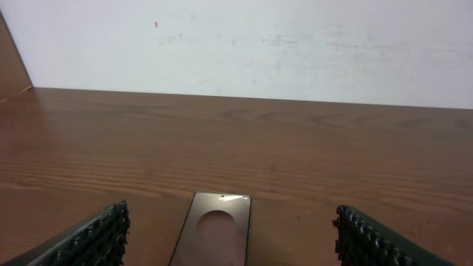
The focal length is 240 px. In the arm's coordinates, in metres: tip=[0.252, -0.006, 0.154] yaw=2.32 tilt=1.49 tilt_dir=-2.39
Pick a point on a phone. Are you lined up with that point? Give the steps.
Phone: pixel (212, 244)
Going straight down, the gripper lands: below the picture
Gap right in the picture ≈ -0.020 m
Gap up in the picture ≈ 0.093 m
Picture right, in the arm's axes = (cos(yaw), sin(yaw)) = (cos(2.32), sin(2.32)) = (-0.681, 0.732)
Picture up, in the arm's axes = (-sin(yaw), cos(yaw)) = (-0.732, -0.681)
Move = gap right × picture right + gap up × picture up = -0.020 × (-0.681, 0.732) + 0.093 × (-0.732, -0.681) = (-0.054, -0.078) m
Target = tip + move = (0.252, -0.006) + (-0.054, -0.078) = (0.198, -0.084) m
Distance to move = √((-0.054)² + (-0.078)²) = 0.095 m
Lined up (within 0.02 m)? 0.095 ≥ 0.02, so no
